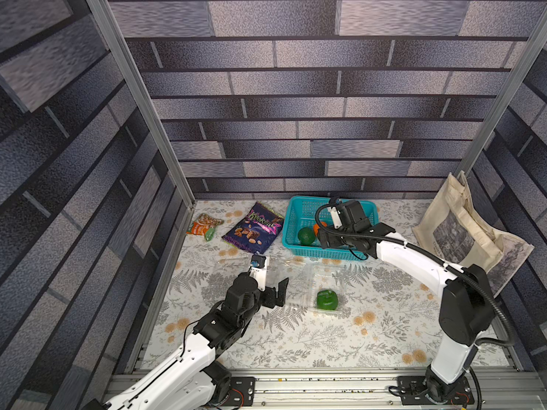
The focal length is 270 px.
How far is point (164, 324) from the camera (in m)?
0.88
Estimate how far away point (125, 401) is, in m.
0.44
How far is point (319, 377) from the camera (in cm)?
79.4
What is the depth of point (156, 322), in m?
0.89
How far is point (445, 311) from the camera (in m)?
0.50
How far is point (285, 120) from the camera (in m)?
0.98
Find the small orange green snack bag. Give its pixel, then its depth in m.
(205, 225), 1.091 m
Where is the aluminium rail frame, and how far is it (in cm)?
(322, 406), 74.8 cm
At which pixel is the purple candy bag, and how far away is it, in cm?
(256, 231), 105.5 cm
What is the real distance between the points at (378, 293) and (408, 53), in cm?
78.3
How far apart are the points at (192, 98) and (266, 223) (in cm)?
51.0
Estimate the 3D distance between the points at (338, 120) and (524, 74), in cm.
58.0
